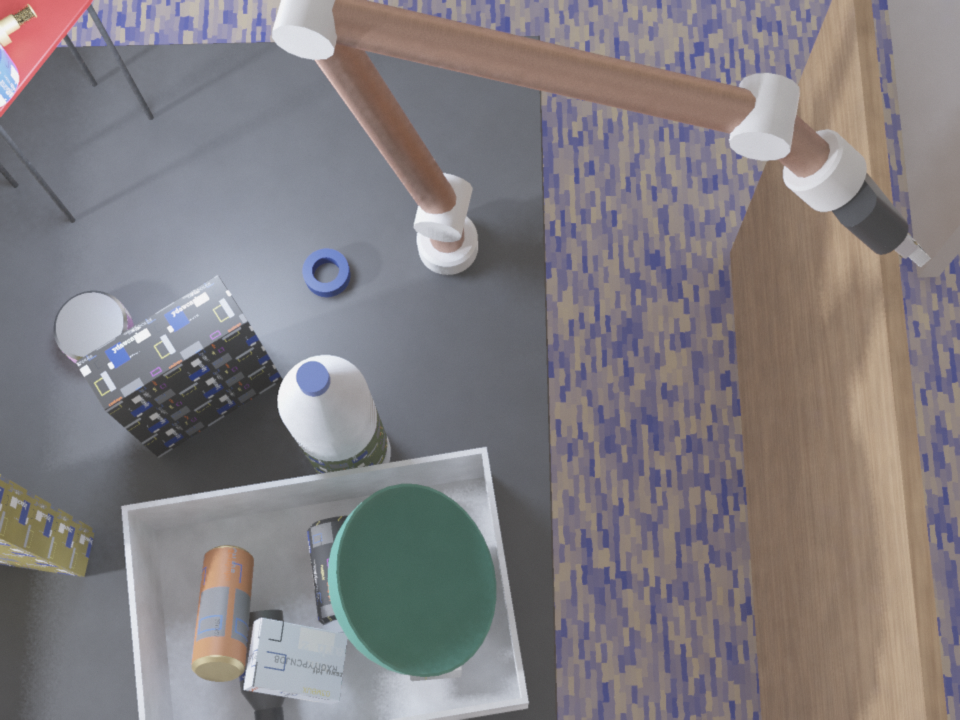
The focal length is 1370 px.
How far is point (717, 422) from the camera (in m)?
2.344
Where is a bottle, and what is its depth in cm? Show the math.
Position in the image: (333, 415)
Edge pixels: (291, 432), (372, 401)
Size in pixels = √((372 - 291)² + (432 - 401)²) = 87 px
Real size ≈ 8.3 cm
Depth = focal length × real size / size in pixels = 1370 × 8.3 / 87 = 130.7 cm
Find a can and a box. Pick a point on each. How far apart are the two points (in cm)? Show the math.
Can: at (223, 614), depth ≈ 138.9 cm
Box: at (181, 368), depth ≈ 137.0 cm
Gap across the image ≈ 25.2 cm
Depth gap = 138.9 - 137.0 = 1.9 cm
Distance = √(gap across the image² + depth gap²) = √(25.2² + 1.9²) = 25.3 cm
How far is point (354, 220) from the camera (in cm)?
162.6
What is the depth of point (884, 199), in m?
1.255
